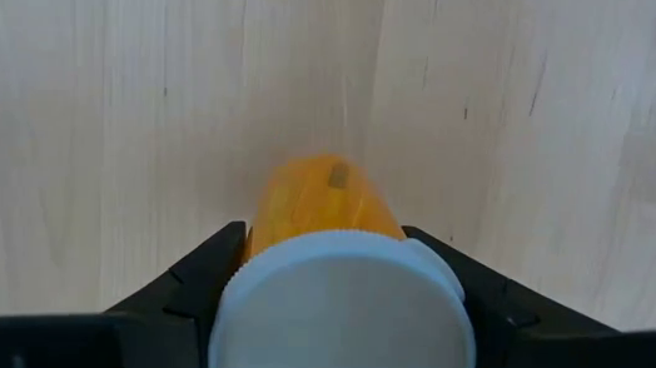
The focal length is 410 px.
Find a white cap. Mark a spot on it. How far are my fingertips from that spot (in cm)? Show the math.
Where the fingertips would meet: at (328, 246), depth ~ 11.0 cm
White cap: at (342, 319), depth ~ 5.9 cm
Forward = object depth - fingertip depth = 5.9 - 11.0 = -5.1 cm
Right of the fingertips ~ -0.3 cm
Down from the fingertips ~ 0.2 cm
Total distance = sqrt(forward**2 + right**2 + down**2) = sqrt((-5.1)**2 + (-0.3)**2 + 0.2**2) = 5.1 cm
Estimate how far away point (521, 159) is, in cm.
14.7
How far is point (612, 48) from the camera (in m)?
0.140
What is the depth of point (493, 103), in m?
0.143
